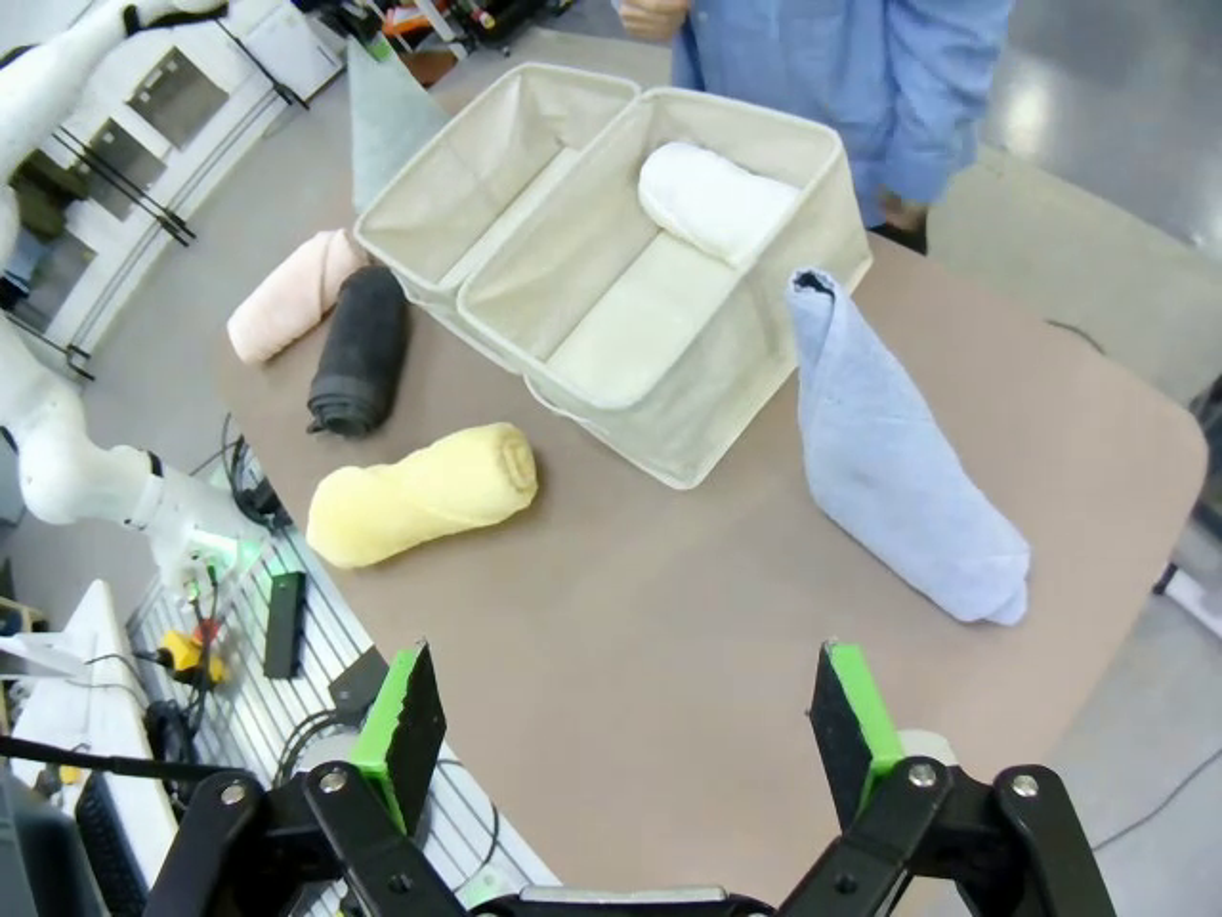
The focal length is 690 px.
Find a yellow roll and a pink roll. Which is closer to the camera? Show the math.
Yellow roll: pixel (468, 482), depth ≈ 56.6 cm
Pink roll: pixel (298, 291), depth ≈ 81.8 cm
Compare the depths: 56.6 < 81.8
Answer: yellow roll
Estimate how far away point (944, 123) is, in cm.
58.5
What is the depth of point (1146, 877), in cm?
86.4
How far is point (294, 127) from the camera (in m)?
3.376
